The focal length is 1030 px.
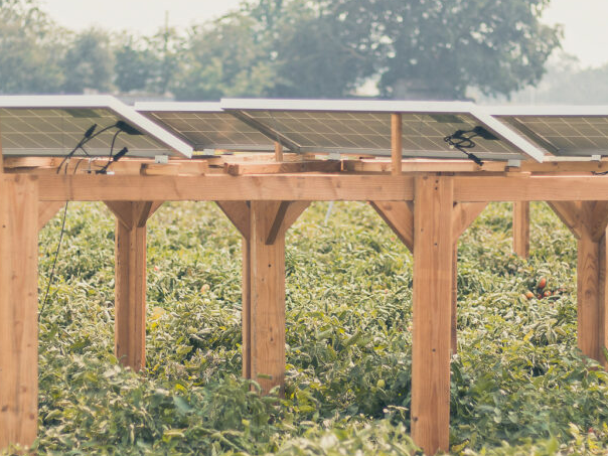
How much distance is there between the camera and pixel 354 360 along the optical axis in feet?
26.8

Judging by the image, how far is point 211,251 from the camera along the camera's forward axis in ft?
44.5

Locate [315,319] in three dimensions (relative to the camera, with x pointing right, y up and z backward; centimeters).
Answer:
(10, -82, -922)

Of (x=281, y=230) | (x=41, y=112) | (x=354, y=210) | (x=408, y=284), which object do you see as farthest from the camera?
(x=354, y=210)

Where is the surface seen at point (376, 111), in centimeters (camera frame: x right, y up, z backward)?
(44, 70, -620)

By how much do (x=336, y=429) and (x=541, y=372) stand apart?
2792 mm

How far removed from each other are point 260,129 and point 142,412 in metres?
2.18

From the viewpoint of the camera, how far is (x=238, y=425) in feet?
21.4

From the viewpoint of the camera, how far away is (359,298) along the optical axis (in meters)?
10.4

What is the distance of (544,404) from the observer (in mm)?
7080

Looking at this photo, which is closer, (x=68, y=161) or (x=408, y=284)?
(x=68, y=161)

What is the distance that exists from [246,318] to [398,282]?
3711 millimetres

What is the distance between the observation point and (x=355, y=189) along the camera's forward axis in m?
6.29

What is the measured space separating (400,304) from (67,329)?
3.24 metres

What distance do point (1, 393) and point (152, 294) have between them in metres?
5.61

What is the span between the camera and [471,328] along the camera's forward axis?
9815 millimetres

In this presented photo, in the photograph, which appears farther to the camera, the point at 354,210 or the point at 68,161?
the point at 354,210

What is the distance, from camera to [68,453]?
235 inches

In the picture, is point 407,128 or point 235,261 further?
point 235,261

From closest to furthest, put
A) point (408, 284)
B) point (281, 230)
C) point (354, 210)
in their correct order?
point (281, 230) < point (408, 284) < point (354, 210)

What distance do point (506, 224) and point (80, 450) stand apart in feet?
36.2

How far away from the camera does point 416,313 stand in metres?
6.38

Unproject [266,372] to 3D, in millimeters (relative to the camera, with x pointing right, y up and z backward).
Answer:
(-289, -1113, -7921)
